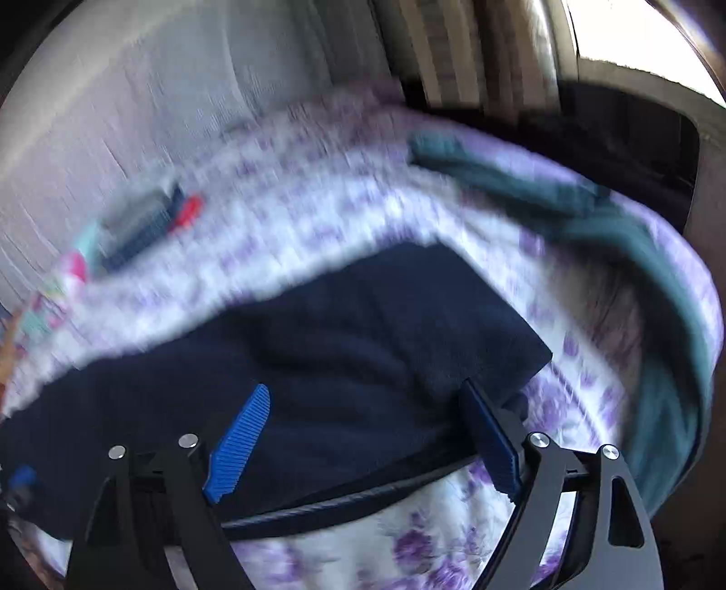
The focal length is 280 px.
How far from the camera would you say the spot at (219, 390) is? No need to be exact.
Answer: Roughly 133 mm.
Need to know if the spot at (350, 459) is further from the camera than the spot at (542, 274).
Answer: Nope.
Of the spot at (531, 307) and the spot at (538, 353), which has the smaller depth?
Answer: The spot at (538, 353).
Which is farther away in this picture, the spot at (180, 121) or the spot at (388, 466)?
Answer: The spot at (180, 121).
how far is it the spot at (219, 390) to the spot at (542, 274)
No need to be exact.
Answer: Roughly 222 mm.
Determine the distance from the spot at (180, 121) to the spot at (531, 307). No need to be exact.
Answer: Roughly 901 mm.
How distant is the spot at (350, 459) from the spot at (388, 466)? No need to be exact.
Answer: Roughly 16 mm.
